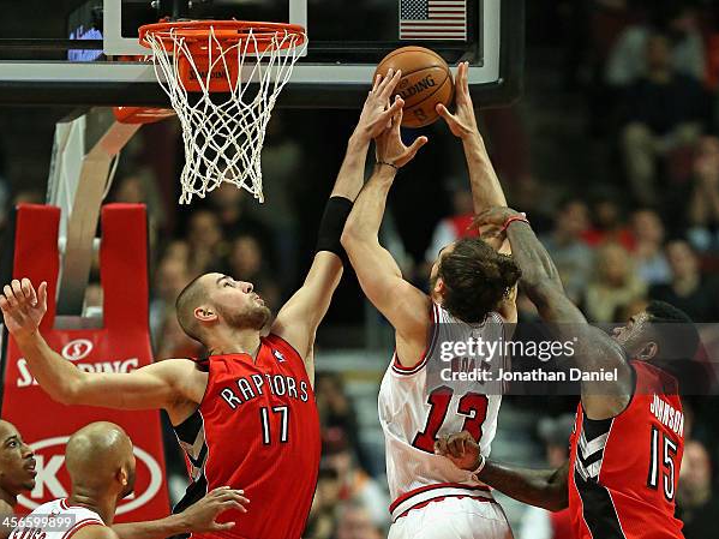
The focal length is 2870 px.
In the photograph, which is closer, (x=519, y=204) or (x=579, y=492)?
(x=579, y=492)

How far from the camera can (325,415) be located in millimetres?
19203

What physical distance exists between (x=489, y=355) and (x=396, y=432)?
1.54 ft

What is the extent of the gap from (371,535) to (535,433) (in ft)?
11.5

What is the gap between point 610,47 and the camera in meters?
27.8

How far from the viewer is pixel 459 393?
35.4 ft

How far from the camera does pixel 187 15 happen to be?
453 inches

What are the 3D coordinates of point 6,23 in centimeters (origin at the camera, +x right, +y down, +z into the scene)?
(-310, -216, 2524)

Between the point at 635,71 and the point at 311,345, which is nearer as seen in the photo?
the point at 311,345

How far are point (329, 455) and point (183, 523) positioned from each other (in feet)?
26.8

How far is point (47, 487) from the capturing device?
13078 millimetres

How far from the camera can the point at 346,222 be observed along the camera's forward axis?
36.5 ft

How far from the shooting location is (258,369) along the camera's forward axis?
10.8 metres

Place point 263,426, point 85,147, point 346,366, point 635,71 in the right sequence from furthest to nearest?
point 635,71 → point 346,366 → point 85,147 → point 263,426

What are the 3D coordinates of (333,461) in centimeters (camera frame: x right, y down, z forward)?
(-17, 121, 1813)

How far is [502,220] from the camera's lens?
37.3 ft

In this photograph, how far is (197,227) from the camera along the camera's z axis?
833 inches

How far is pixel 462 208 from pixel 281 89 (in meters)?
10.6

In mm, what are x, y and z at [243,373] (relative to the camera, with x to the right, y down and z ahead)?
(-435, 390, 10727)

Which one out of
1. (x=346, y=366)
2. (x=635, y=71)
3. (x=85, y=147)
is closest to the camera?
(x=85, y=147)

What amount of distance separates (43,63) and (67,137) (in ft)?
7.40

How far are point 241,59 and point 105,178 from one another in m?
2.13

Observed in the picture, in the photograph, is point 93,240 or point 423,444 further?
point 93,240
